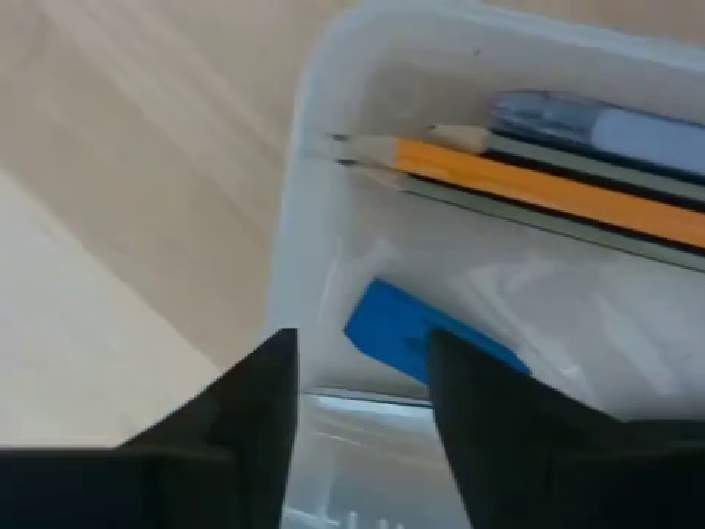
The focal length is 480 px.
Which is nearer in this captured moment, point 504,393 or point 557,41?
point 504,393

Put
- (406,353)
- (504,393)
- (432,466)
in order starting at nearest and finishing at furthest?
(504,393)
(406,353)
(432,466)

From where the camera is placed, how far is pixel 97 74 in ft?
0.393

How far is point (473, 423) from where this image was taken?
0.082m

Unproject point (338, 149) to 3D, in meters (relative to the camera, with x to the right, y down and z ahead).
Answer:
(-0.004, -0.029, 0.121)

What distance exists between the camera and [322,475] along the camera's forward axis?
6.30 inches

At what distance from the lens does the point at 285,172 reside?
12.5 cm

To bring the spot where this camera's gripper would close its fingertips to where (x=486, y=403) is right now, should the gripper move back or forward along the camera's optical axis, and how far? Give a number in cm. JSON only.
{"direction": "back", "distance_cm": 3.3}

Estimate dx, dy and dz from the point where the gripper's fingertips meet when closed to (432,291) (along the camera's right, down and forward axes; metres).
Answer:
(0.019, -0.013, 0.021)

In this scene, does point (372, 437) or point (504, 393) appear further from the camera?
point (372, 437)

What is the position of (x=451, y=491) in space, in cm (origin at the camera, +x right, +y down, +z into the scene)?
(3.1, 7.1, 14.9)

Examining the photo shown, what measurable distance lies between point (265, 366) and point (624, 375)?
10.3 centimetres

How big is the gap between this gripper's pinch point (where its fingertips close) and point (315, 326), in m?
0.035

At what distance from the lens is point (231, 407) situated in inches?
2.66

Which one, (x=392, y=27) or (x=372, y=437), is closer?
(x=392, y=27)

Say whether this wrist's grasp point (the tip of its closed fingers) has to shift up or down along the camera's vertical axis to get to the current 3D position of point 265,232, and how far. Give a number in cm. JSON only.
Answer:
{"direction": "up", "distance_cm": 2.9}

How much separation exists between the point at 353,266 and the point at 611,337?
7.0 cm

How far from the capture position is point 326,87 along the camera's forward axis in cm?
11.5

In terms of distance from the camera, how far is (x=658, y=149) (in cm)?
10.2

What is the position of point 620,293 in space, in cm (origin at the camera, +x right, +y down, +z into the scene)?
(6.7, 0.7, 12.4)

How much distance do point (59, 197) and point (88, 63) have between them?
41 mm

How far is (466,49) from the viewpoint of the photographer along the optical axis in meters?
0.109

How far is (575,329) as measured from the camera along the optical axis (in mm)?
129

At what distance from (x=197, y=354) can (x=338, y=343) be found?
47 mm

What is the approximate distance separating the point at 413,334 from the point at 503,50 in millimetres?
71

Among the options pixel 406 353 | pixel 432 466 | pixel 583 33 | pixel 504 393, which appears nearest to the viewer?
pixel 504 393

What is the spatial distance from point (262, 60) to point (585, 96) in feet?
0.245
